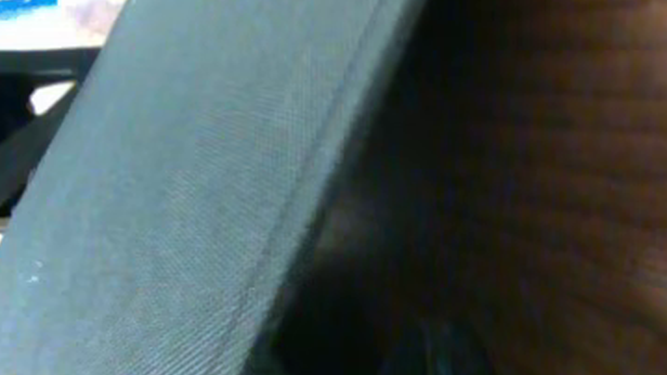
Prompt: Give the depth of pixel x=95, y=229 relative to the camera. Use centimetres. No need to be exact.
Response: 14 centimetres

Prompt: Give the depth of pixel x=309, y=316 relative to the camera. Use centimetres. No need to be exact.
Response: 17 centimetres

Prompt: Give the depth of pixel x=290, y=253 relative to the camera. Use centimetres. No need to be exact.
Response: 7 centimetres

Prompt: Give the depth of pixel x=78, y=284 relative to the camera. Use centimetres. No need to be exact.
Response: 14 centimetres

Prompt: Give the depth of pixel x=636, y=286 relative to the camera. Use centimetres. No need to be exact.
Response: 8 centimetres

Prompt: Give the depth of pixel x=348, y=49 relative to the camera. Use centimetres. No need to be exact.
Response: 8 centimetres

